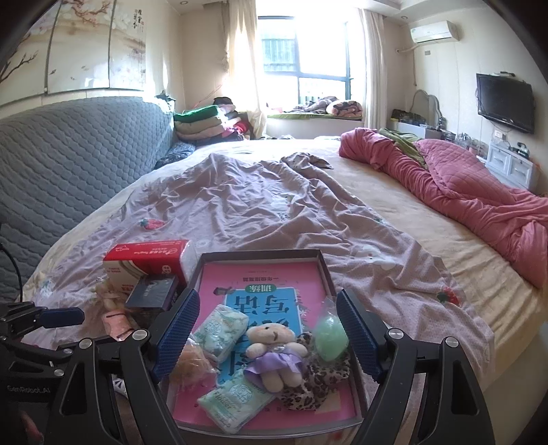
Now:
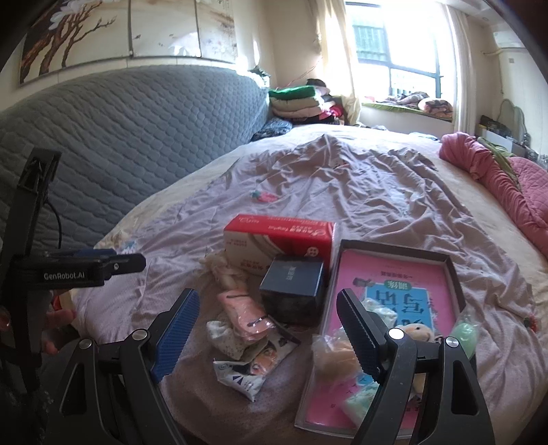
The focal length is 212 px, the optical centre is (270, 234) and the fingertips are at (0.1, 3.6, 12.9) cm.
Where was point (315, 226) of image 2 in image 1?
[171, 246]
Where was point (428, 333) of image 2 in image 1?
[275, 332]
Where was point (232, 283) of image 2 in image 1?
[112, 305]
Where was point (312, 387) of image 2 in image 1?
[173, 389]
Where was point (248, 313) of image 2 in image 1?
[119, 328]
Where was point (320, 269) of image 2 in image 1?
[170, 284]
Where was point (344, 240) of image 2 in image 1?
[205, 253]
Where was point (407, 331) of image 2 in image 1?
[253, 331]
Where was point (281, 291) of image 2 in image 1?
[138, 307]
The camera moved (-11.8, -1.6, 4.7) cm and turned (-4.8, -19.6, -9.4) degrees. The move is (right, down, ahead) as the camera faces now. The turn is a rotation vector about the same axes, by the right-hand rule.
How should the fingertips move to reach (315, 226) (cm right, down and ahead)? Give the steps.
Match in image 1: (171, 246)
Lens distortion: too large to triangulate
Estimated depth ≈ 32.5 cm
Right of the camera ≈ 7.1 cm
Down from the camera ≈ -1.2 cm
From the fingertips = (right, down, depth) - fingertips = (7.1, -1.2, 32.5) - (0.1, 3.6, 12.9) = (7.0, -4.8, 19.6) cm
Between the fingers? no
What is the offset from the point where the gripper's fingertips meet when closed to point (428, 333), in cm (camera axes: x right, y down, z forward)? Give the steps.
Match in image 1: (275, 332)
Lens distortion: too large to triangulate
Estimated depth ≈ 17.6 cm
Right of the camera ≈ 18.6 cm
Down from the camera ≈ 11.6 cm
From the fingertips = (right, down, depth) - fingertips = (18.6, 11.6, 17.6) - (0.1, 3.6, 12.9) = (18.5, 8.0, 4.7) cm
Between the fingers? no
